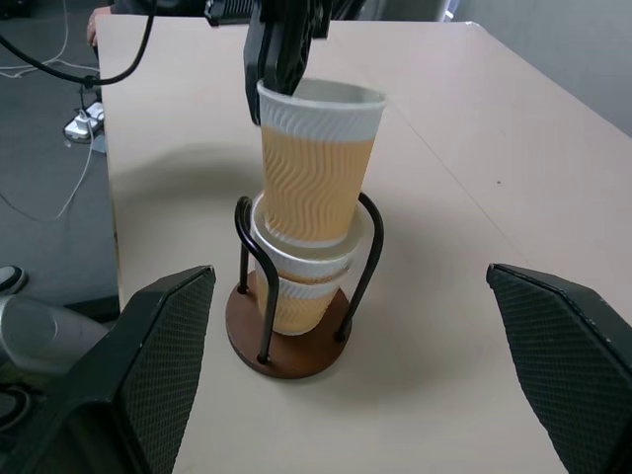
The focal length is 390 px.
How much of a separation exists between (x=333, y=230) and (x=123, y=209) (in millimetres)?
248

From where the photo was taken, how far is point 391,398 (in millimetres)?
295

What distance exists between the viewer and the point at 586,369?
0.067 meters

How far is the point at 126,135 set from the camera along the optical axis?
1.477 ft

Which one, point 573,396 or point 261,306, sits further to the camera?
point 261,306

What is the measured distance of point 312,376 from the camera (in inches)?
11.67

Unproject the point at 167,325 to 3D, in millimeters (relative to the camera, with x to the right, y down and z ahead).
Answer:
(-26, 16, 72)

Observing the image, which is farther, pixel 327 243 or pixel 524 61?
pixel 524 61

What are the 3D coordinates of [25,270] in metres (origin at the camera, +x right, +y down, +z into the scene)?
(-0.871, 0.095, 1.188)

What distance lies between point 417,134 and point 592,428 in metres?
0.521

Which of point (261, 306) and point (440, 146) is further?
point (440, 146)

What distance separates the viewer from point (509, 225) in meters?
0.448

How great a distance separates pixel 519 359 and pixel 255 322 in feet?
0.794

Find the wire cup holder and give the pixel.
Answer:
(285, 347)

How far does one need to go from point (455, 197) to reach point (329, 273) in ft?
0.956

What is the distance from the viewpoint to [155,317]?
0.229 ft

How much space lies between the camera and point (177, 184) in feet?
1.344

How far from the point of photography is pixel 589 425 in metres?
0.066
